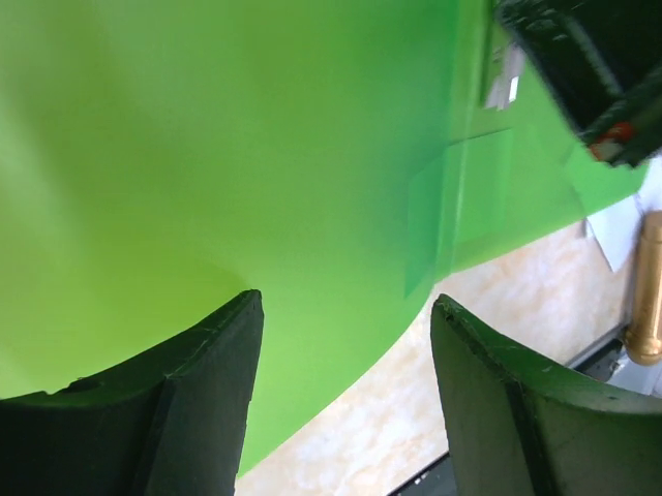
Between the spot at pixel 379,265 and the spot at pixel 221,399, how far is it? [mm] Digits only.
169

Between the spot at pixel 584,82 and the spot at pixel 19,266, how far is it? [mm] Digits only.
242

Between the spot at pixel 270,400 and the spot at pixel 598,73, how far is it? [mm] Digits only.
238

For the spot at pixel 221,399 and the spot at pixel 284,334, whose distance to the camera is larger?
spot at pixel 284,334

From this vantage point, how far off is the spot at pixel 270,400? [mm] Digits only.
267

